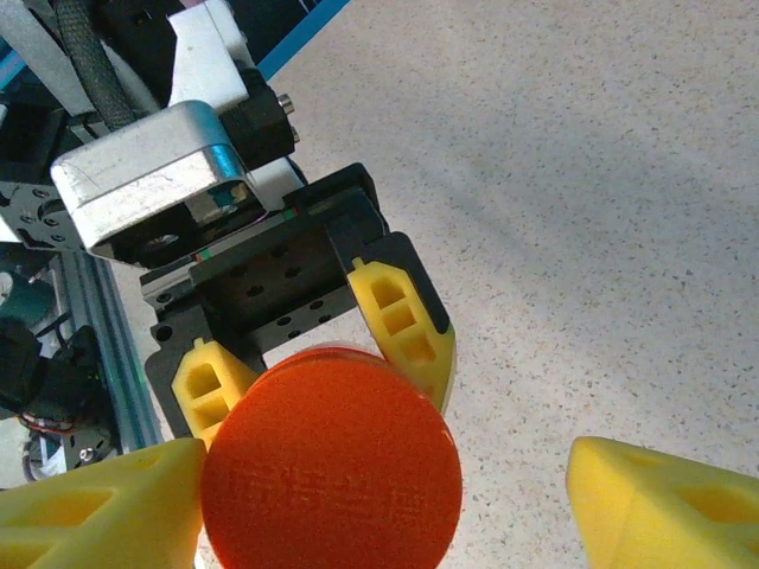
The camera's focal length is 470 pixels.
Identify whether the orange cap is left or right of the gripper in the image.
left

